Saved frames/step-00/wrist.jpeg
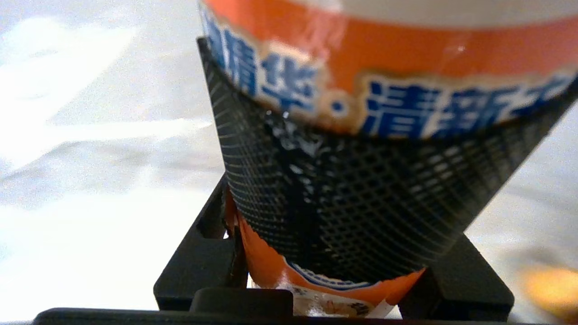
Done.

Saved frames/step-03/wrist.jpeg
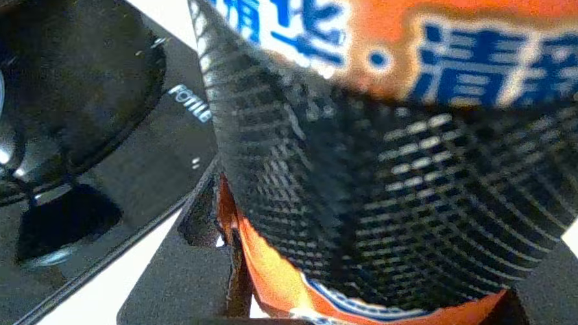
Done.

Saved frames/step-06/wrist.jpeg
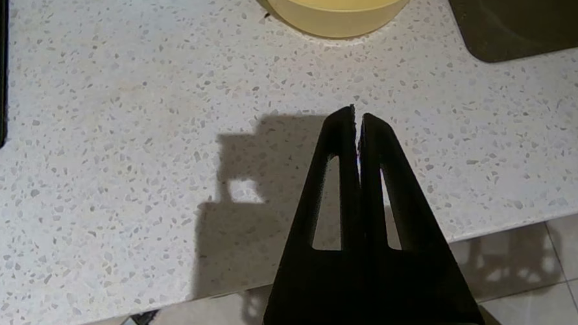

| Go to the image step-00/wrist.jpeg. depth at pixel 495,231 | 0.544 m |
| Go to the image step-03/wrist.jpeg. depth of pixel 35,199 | 0.176 m |
